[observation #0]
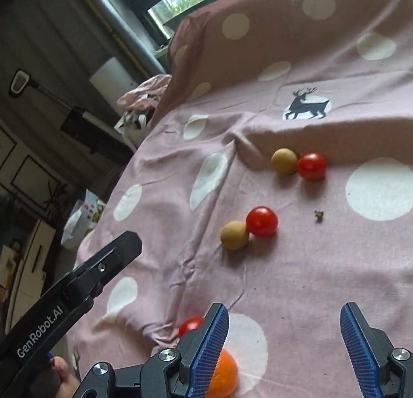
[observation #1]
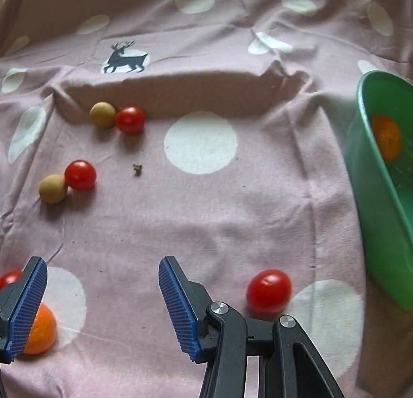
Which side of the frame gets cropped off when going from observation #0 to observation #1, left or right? left
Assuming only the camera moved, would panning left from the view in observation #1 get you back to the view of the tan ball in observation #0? yes
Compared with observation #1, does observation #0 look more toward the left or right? left
